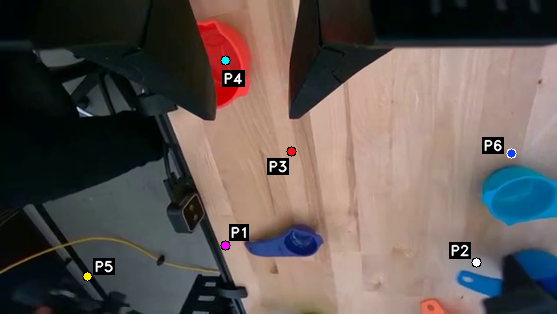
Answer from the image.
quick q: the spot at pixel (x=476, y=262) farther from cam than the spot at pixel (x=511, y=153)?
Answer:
Yes.
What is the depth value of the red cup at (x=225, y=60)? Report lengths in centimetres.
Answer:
31.8 cm.
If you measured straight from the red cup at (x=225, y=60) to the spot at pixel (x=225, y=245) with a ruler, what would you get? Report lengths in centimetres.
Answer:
30.4 cm.
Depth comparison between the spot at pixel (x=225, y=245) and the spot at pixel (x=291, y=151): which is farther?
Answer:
The spot at pixel (x=225, y=245).
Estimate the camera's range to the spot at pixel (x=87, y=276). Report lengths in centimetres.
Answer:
208.8 cm.
